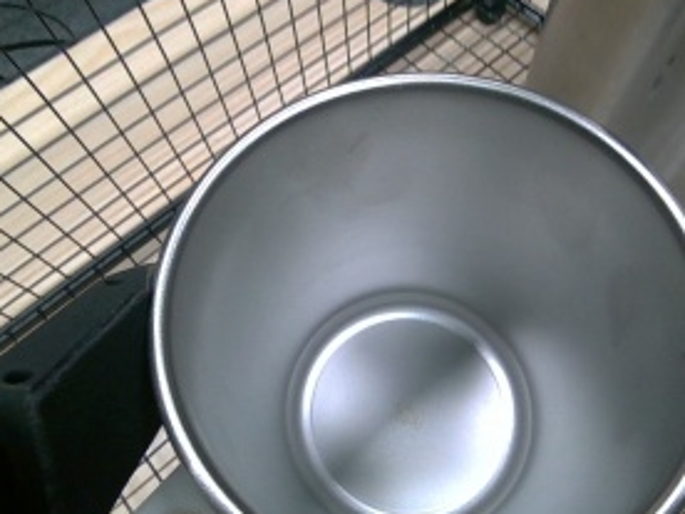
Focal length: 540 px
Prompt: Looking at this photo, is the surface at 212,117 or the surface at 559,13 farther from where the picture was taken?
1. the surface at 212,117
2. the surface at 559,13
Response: 1

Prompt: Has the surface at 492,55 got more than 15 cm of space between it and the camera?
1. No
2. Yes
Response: 2

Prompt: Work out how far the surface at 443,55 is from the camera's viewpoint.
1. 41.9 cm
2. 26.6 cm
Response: 2

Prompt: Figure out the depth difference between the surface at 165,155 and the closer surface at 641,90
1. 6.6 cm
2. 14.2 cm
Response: 2

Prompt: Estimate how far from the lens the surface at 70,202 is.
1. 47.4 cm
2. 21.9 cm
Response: 2

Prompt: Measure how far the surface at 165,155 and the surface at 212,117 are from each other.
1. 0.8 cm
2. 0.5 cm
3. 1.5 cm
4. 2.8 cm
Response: 4

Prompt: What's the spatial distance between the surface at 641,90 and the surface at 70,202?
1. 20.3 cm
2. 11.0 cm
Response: 1

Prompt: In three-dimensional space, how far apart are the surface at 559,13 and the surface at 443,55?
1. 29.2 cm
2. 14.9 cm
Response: 2

